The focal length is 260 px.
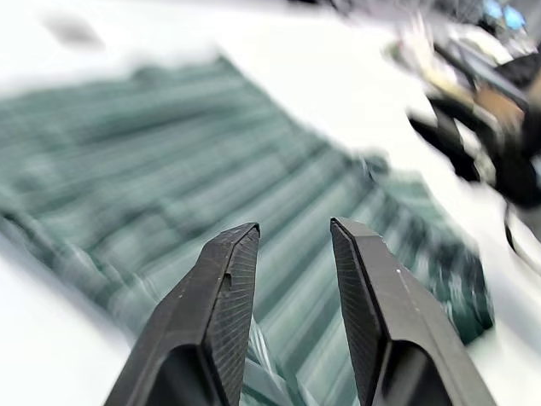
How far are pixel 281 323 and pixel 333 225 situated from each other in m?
0.127

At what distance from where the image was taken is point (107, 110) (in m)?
0.283

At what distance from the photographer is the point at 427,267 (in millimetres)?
282

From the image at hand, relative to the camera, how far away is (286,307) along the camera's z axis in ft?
0.651

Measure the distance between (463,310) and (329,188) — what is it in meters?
0.193

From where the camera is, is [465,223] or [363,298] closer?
[363,298]

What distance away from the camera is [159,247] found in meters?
0.200

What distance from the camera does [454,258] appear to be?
0.304m

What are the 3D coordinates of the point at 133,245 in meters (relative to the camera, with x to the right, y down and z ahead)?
(-0.102, 0.032, 0.195)

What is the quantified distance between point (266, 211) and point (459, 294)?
229mm

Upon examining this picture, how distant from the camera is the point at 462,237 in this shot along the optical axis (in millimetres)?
336

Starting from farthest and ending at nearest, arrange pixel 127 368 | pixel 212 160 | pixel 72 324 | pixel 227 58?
pixel 227 58 → pixel 212 160 → pixel 72 324 → pixel 127 368

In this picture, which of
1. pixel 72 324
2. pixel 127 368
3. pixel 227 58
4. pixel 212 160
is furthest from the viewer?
pixel 227 58

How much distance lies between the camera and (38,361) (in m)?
0.151

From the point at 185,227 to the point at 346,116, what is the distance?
36.3 cm

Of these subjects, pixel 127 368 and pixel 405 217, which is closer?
pixel 127 368

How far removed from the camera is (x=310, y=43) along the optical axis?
62.1 cm

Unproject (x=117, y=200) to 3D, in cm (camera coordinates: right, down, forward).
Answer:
(-12.4, -0.1, 21.5)

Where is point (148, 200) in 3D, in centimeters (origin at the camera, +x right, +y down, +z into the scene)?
(-10.3, -0.2, 22.4)

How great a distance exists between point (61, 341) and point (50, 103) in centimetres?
22.6

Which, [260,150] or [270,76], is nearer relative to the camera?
[260,150]

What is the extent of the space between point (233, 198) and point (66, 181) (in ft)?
0.440

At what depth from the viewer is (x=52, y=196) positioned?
0.202 m
